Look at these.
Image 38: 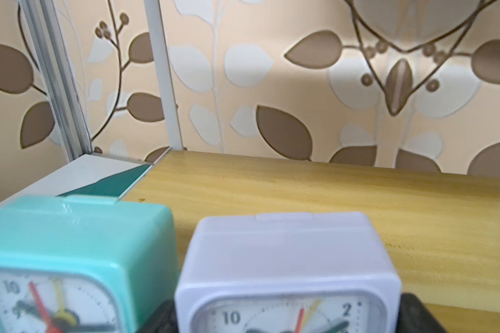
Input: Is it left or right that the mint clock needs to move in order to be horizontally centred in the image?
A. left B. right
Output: B
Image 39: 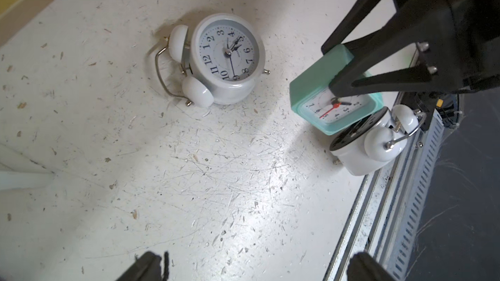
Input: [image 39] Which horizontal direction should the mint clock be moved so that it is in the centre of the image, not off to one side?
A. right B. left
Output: B
